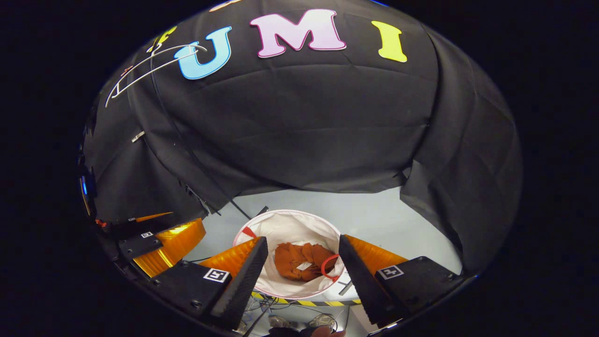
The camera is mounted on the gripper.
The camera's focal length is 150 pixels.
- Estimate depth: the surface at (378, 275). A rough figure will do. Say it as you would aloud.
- Six centimetres.
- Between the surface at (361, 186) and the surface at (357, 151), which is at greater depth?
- The surface at (361, 186).
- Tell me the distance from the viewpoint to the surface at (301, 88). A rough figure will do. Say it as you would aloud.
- Fifty centimetres.
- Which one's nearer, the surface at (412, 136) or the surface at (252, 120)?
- The surface at (252, 120).
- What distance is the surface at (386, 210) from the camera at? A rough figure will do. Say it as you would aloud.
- One hundred one centimetres.
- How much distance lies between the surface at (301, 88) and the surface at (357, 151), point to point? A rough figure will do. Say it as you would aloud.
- Forty-nine centimetres.
